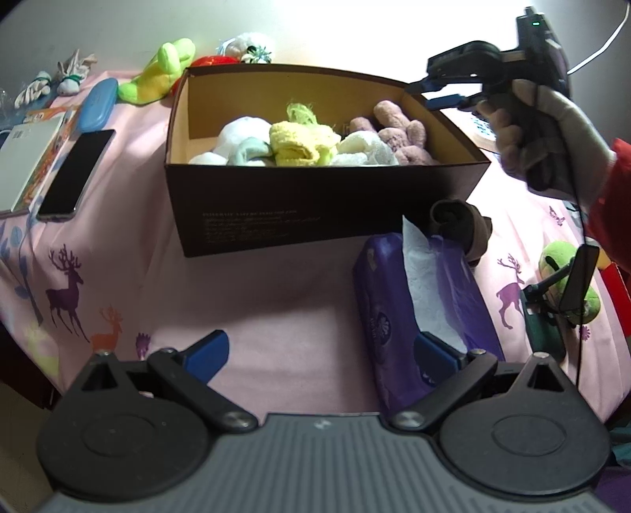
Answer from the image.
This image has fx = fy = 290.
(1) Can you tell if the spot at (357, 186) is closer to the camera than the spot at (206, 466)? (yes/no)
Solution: no
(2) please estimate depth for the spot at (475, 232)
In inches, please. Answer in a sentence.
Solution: The z-distance from the camera to the spot at (475, 232) is 10.6 inches.
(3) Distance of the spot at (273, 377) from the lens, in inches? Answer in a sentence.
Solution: The spot at (273, 377) has a depth from the camera of 8.6 inches.
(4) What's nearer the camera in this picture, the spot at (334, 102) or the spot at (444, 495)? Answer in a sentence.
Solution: Out of the spot at (334, 102) and the spot at (444, 495), closest to the camera is the spot at (444, 495).
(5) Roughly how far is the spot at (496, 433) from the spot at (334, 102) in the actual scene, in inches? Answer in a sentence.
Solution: The distance separating the spot at (496, 433) and the spot at (334, 102) is roughly 17.0 inches.
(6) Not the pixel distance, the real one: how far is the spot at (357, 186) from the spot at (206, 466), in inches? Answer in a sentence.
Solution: In the real scene, the spot at (357, 186) and the spot at (206, 466) are separated by 8.6 inches, point to point.
